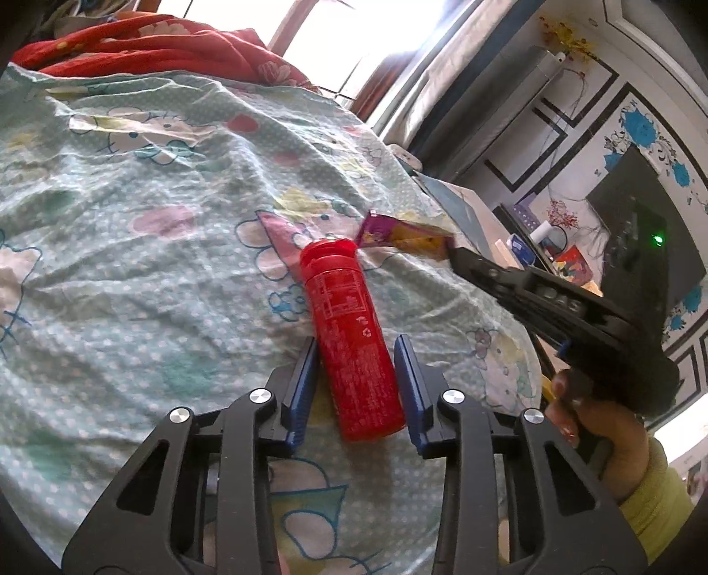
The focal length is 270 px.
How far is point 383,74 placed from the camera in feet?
4.95

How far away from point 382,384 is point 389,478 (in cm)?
5.3

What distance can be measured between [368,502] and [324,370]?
0.219ft

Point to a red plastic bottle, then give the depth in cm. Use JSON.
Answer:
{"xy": [354, 335], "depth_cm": 10.8}

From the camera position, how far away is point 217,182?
0.505 feet

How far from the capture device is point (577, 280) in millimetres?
1684

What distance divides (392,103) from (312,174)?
1855 millimetres

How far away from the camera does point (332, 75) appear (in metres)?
1.43

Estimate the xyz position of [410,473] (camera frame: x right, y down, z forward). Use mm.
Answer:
(28, 95, 109)

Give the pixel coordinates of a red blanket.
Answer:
(146, 48)

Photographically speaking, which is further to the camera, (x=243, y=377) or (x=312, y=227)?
(x=312, y=227)

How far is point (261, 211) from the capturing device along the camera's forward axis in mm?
160

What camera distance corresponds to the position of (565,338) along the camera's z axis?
11.0 cm

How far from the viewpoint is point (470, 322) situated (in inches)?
8.58

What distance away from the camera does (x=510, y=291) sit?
140 millimetres

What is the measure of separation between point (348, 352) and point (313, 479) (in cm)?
5.6

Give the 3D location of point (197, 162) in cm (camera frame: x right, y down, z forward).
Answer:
(-11.0, -8.4, 15.5)

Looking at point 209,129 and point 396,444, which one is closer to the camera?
point 396,444

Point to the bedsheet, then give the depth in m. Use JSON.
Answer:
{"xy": [132, 288], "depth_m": 0.090}

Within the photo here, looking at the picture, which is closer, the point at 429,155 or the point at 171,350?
the point at 171,350
